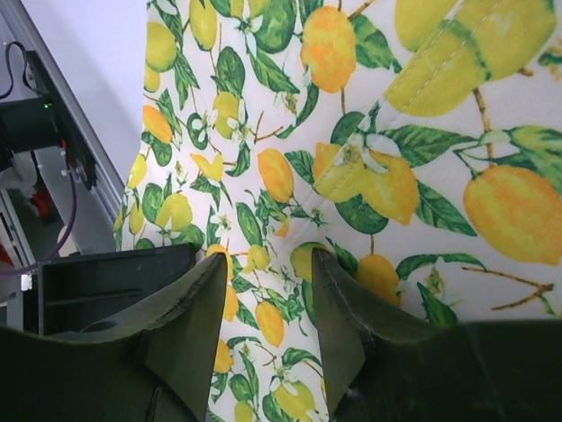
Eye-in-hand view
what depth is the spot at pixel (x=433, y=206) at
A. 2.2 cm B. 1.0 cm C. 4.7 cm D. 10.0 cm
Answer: D.
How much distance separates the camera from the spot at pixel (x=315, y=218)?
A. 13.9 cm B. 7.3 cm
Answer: A.
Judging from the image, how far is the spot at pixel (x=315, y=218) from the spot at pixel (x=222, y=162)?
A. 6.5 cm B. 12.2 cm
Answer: A.
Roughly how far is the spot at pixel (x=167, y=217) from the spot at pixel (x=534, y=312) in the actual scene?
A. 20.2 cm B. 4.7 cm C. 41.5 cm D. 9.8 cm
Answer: A.
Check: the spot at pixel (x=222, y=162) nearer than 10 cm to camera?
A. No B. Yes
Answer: A.
